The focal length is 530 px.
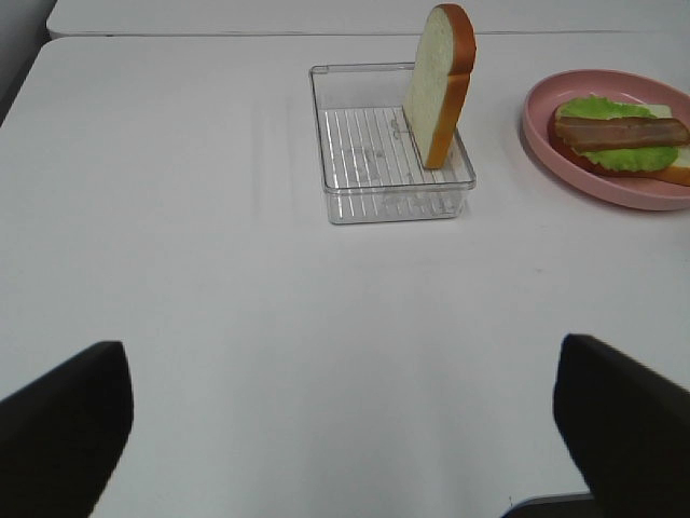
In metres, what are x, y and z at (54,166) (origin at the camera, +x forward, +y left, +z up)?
(0.517, 0.278, 0.066)

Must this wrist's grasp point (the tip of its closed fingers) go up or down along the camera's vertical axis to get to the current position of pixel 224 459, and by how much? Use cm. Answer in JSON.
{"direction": "down", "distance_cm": 11.1}

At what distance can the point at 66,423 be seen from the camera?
0.09m

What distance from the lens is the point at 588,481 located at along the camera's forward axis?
10.9 cm

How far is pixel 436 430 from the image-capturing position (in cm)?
35.9

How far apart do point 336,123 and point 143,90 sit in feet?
0.73

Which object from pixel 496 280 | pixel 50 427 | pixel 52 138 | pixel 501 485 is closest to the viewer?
pixel 50 427

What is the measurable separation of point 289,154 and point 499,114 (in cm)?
24.2

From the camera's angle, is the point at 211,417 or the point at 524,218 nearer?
the point at 211,417

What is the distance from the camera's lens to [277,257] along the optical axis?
45.3 cm

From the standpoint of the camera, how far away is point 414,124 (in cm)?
55.3

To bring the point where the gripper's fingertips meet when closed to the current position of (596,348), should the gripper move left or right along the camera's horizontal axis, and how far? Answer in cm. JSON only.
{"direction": "right", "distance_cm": 5.1}

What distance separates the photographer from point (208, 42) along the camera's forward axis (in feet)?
2.22

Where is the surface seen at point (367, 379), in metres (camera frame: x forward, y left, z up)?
(0.381, -0.017, -0.103)

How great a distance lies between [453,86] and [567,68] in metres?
0.29

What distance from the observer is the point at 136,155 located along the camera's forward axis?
0.53 m

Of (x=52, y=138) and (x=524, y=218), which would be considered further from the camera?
(x=52, y=138)

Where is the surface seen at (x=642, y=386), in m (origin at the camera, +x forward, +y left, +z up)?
(0.093, -0.052, -0.026)

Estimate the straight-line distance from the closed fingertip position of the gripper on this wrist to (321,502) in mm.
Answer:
245

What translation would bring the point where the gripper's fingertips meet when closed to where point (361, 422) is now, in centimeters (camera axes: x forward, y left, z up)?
(24.0, -1.3, -9.4)

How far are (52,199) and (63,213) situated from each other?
2.3 centimetres

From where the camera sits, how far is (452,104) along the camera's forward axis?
473 millimetres

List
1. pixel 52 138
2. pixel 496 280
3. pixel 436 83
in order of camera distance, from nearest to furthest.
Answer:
1. pixel 496 280
2. pixel 436 83
3. pixel 52 138

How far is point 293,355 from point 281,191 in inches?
6.83

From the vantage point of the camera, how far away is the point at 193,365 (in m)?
0.38

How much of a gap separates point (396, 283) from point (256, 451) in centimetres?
16.9

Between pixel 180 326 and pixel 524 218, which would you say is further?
pixel 524 218
